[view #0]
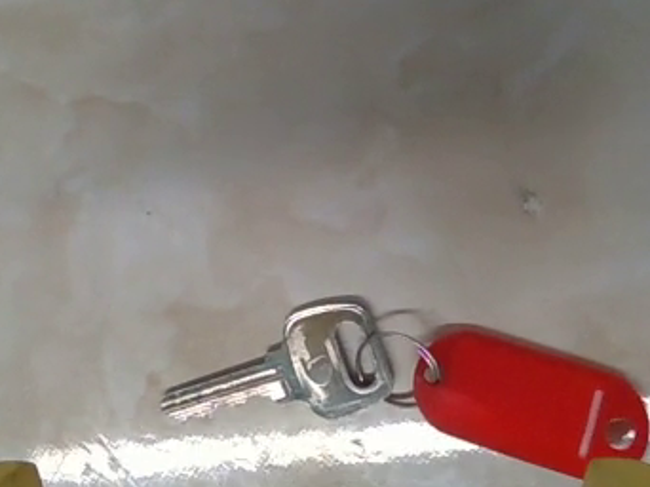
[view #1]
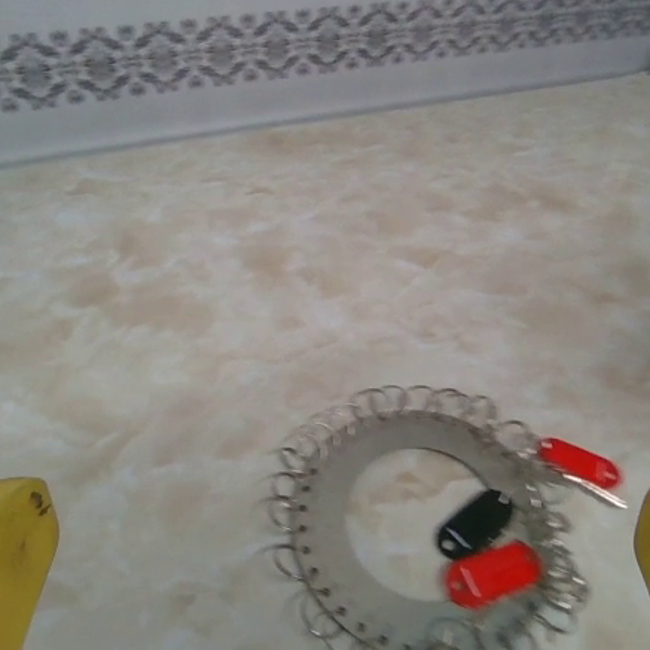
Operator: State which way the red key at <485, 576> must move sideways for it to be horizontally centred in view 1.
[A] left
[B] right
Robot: A
